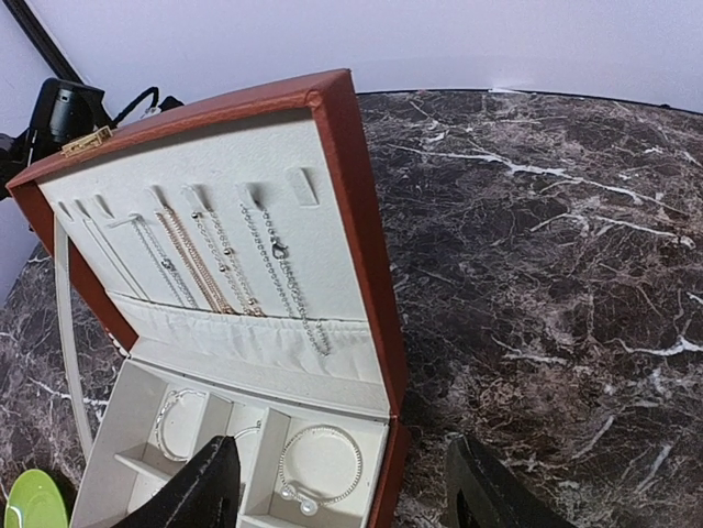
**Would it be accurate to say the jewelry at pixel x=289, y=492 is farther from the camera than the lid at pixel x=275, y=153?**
yes

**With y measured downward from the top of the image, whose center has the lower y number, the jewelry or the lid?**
the lid

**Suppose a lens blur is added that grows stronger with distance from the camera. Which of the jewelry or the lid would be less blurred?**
the lid

